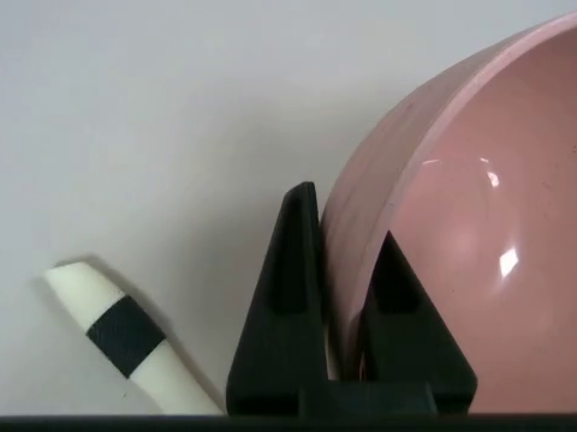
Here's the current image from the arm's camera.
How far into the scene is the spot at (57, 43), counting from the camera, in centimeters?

23.7 cm

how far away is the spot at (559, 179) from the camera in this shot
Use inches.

5.6 in

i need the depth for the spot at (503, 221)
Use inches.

6.0 in

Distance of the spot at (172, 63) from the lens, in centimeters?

24.6 cm

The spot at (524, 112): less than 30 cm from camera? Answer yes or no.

yes

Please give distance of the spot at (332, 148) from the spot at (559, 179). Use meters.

0.130 m

